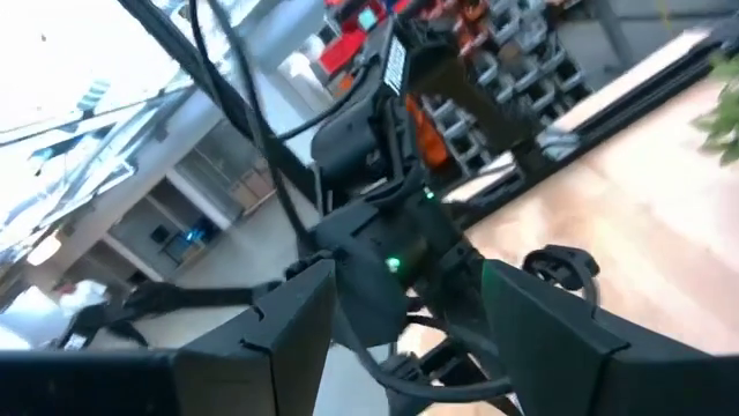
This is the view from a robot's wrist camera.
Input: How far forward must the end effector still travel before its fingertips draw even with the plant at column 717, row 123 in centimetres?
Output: 27.2 cm
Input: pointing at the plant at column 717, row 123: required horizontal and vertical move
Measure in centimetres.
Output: right by 32.7 cm; up by 0.8 cm
